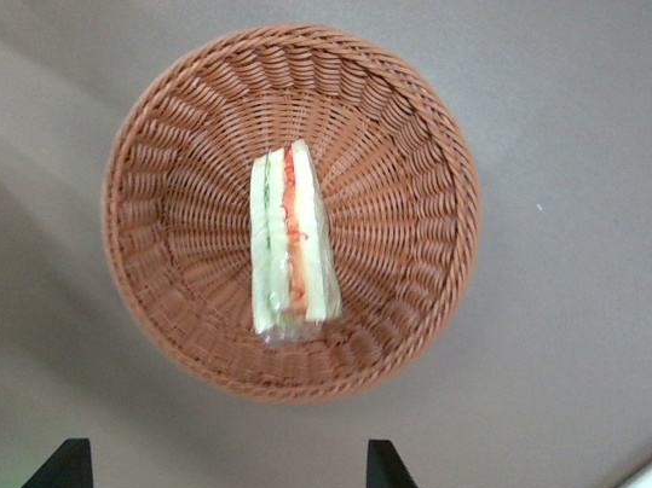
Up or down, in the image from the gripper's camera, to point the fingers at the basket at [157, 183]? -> Up.
